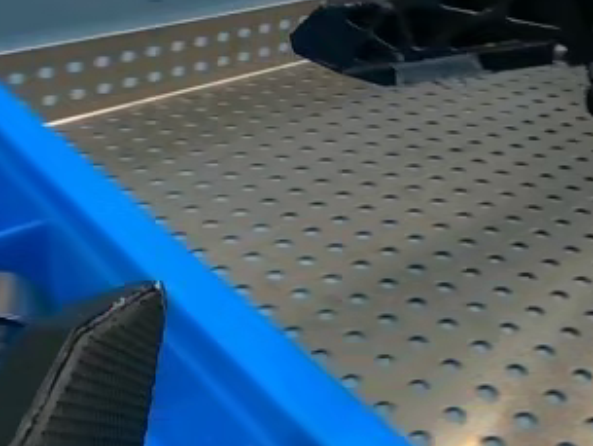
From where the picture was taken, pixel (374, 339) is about 11.3 inches away.
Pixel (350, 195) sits 15.0 inches from the camera.
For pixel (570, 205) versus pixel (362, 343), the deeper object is pixel (570, 205).
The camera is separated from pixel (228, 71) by 19.3 inches.
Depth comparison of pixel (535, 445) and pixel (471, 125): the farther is pixel (471, 125).
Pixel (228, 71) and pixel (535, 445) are 12.6 inches apart.
